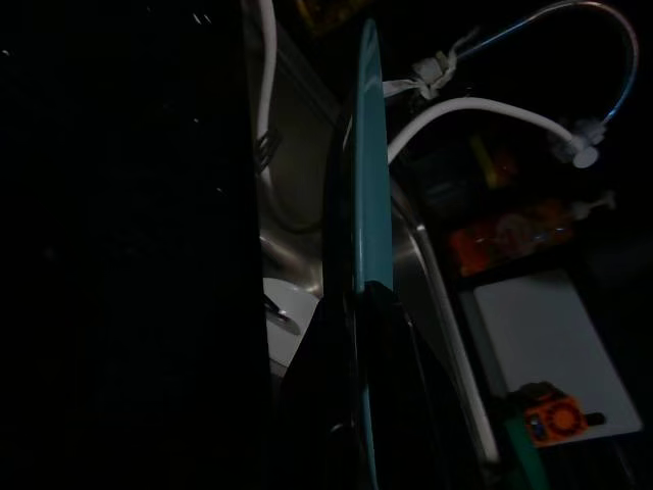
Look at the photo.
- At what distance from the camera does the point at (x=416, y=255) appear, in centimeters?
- Roughly 70.1 centimeters
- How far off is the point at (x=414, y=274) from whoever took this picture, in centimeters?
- Roughly 69.6 centimeters
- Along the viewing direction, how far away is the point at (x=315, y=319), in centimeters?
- Roughly 9.6 centimeters
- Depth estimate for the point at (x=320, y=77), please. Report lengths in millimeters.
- Roughly 477 millimeters
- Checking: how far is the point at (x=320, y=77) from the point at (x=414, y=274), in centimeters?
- Roughly 35.8 centimeters
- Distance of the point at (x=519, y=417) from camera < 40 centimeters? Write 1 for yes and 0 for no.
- 0
